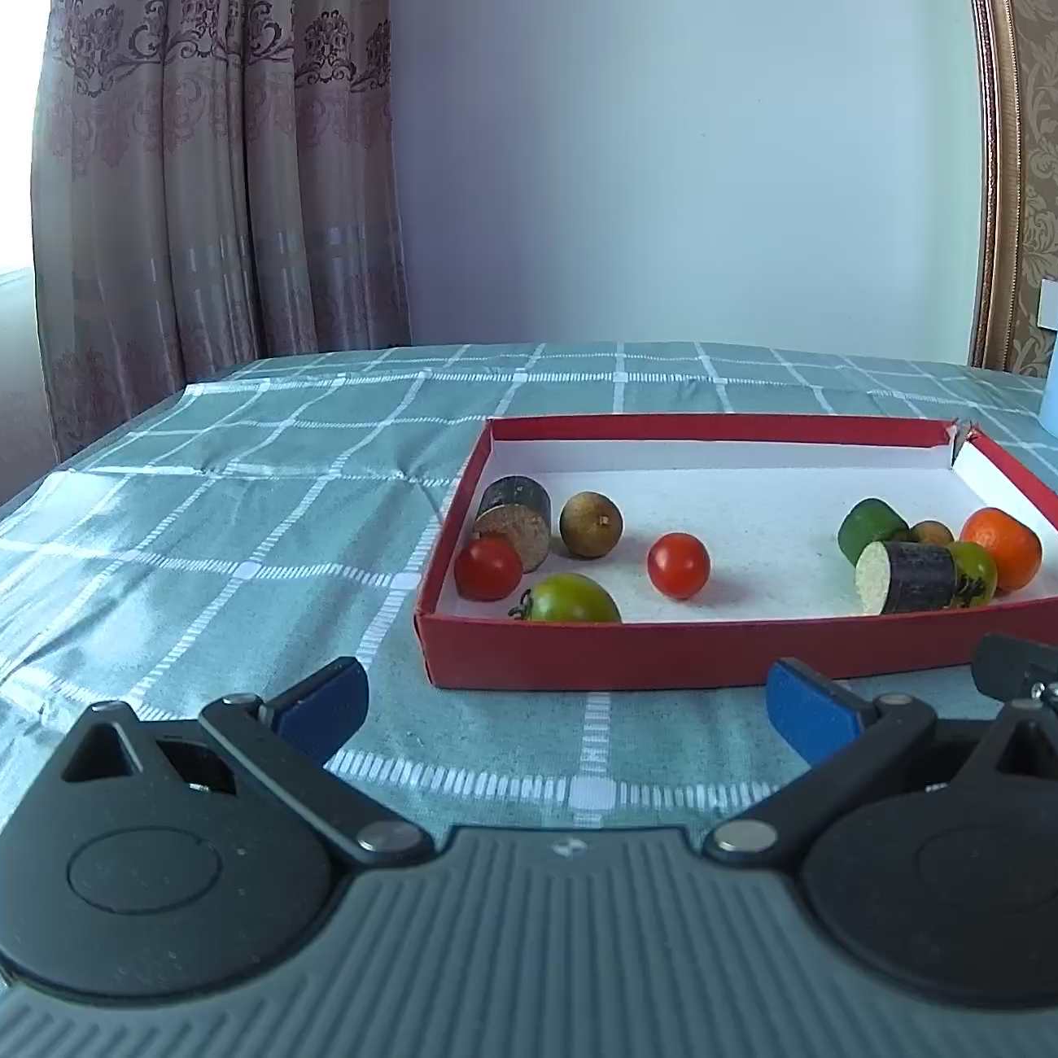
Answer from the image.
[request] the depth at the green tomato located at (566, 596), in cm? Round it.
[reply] Its depth is about 21 cm.
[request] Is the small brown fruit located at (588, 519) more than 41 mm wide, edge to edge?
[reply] no
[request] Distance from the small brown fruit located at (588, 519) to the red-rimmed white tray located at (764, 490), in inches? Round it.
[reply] Around 5 in.
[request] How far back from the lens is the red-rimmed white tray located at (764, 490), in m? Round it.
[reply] Roughly 0.34 m.
